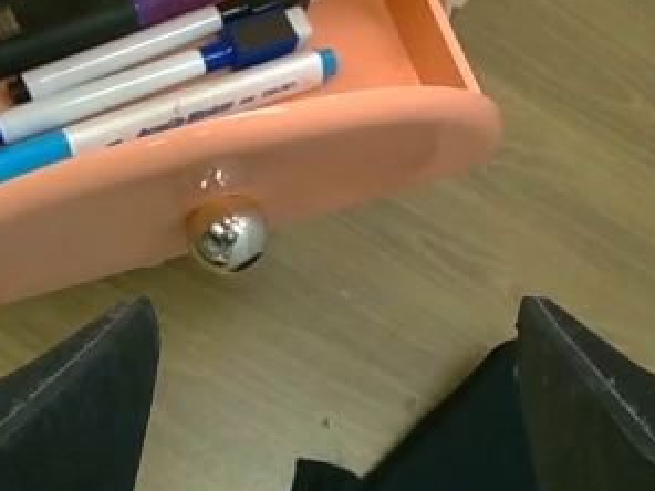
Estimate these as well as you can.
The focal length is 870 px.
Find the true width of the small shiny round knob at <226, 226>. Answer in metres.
Around 0.020 m across.
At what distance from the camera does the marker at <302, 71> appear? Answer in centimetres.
Maybe 28.9 cm.
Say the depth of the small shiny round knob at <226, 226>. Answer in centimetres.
Approximately 23.6 cm.
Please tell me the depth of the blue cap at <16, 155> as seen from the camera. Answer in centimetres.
Depth: 25.1 cm.
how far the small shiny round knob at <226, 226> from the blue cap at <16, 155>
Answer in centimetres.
Roughly 6.8 cm.
